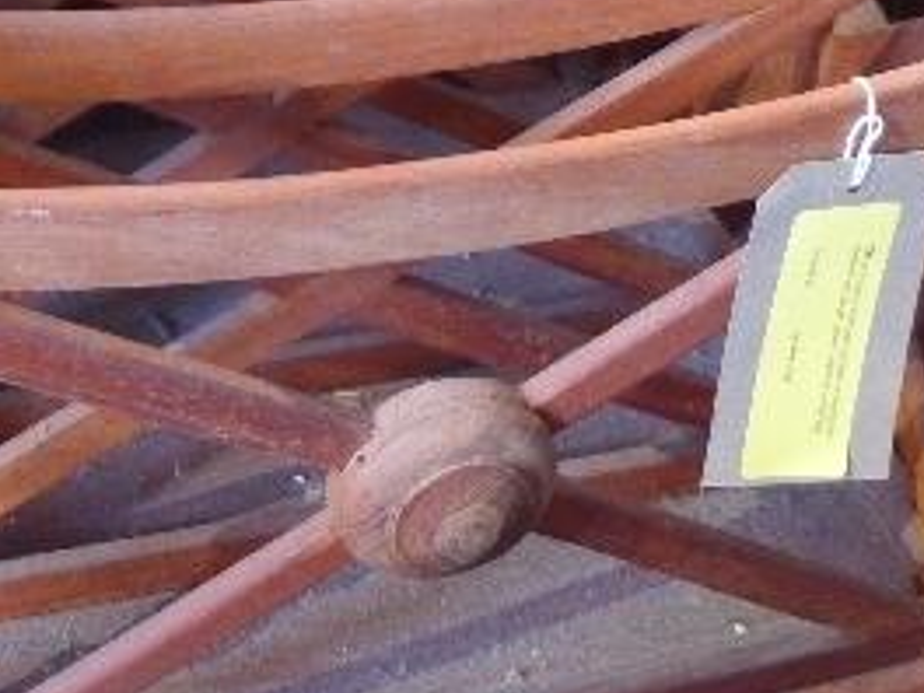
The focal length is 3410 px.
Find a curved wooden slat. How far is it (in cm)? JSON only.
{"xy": [351, 197], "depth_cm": 92.9}
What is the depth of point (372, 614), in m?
1.159
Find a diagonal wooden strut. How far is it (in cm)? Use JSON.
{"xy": [89, 369], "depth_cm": 95.8}
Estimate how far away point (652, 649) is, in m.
1.150
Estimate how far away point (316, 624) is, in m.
1.152
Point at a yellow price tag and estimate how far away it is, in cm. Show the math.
Position in the image: (817, 341)
Edge pixels: (782, 477), (855, 204)
Span in pixels = √((855 − 782)² + (477 − 204)²) = 283 px
Real span ≈ 8.5 cm
Distance from the camera = focal length × real span ÷ span in pixels = 3410 × 8.5 ÷ 283 = 102.4 cm
